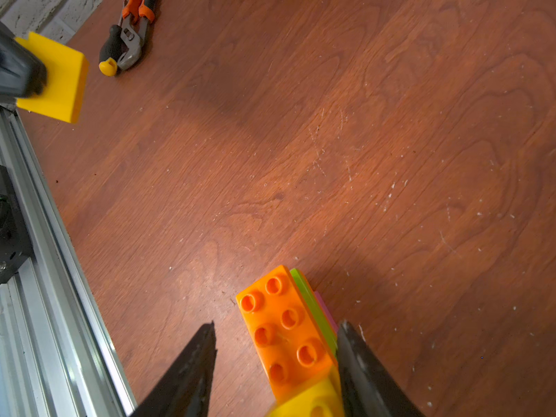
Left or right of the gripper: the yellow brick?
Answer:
left
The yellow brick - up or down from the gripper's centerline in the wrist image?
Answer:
up
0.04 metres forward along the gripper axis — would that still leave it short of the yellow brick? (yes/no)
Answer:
yes
